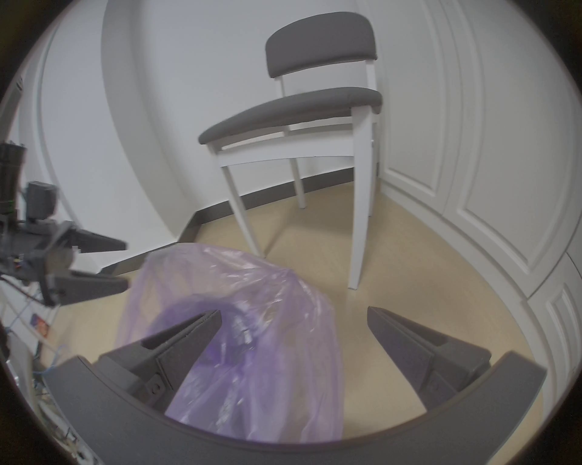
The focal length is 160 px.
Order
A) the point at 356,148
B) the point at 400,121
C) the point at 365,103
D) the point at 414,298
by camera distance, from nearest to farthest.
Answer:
the point at 365,103 → the point at 356,148 → the point at 414,298 → the point at 400,121

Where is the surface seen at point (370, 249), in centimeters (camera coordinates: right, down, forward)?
(27.6, 5.8, 50.1)

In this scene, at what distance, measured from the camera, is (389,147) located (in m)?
0.584

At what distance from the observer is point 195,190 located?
0.779 meters

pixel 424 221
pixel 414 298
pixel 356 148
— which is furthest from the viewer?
pixel 424 221

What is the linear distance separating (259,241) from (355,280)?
16.74 inches

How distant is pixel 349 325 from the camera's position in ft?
1.096

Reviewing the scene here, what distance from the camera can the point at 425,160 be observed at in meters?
0.420

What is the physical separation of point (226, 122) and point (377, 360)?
0.571 metres

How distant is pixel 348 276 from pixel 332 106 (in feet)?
1.389

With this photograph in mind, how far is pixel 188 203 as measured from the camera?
2.618ft

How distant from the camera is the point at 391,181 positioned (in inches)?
25.82

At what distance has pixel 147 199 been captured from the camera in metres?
0.504

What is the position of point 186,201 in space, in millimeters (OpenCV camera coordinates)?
(-588, -177, 780)

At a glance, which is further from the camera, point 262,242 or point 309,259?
point 262,242

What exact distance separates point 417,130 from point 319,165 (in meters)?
0.524

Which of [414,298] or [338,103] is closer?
[338,103]

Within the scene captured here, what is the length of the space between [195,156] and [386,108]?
92.5cm

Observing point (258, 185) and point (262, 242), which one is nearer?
point (262, 242)

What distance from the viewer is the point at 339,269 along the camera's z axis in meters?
0.471

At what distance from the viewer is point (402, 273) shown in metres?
0.399

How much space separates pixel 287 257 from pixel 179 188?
27.76 inches

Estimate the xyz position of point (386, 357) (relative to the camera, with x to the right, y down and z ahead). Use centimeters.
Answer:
(20.9, 27.3, 25.2)
